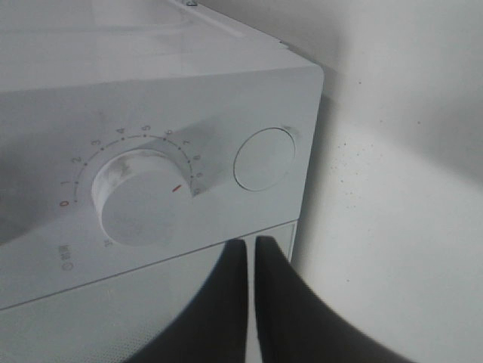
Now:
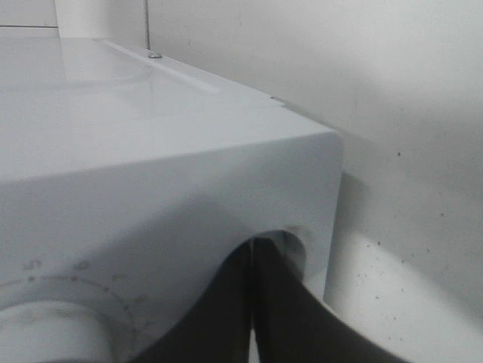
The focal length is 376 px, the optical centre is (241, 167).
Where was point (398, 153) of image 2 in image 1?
[359, 82]
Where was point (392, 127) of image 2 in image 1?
[356, 64]
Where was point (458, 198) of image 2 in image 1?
[389, 110]
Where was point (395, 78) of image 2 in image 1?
[361, 30]
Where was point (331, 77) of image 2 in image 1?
[321, 26]
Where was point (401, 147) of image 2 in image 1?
[361, 77]
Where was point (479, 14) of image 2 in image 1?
out of view
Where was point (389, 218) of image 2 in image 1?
[351, 126]
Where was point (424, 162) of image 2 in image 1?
[373, 87]
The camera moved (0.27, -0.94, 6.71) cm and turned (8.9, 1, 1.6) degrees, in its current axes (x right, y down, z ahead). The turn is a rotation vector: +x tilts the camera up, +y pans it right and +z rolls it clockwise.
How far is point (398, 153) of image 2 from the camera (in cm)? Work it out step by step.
Same point in image 1: (359, 82)
Lens distortion: small
Corrected for the turn = (359, 82) rotated by (-8.9, -1, -1.6) degrees = (348, 139)
Shift in x = 348 − 398 = -50 px
Pixels from centre = 348 − 241 = 107 px
Depth = (focal length × move right − pixels from centre × move ahead) ÷ shift = (376 × 0.27 − 107 × 6.71) ÷ (-50) = (101.52 − 717.97) ÷ (-50) = -616.45 ÷ (-50) = 12.3 cm
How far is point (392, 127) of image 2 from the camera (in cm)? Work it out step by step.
Same point in image 1: (356, 64)
Lens distortion: small
Corrected for the turn = (356, 64) rotated by (-8.9, -1, -1.6) degrees = (344, 122)
Shift in x = 344 − 392 = -48 px
Pixels from centre = 344 − 241 = 103 px
Depth = (focal length × move right − pixels from centre × move ahead) ÷ shift = (376 × 0.27 − 103 × 6.71) ÷ (-48) = (101.52 − 691.13) ÷ (-48) = -589.61 ÷ (-48) = 12.3 cm
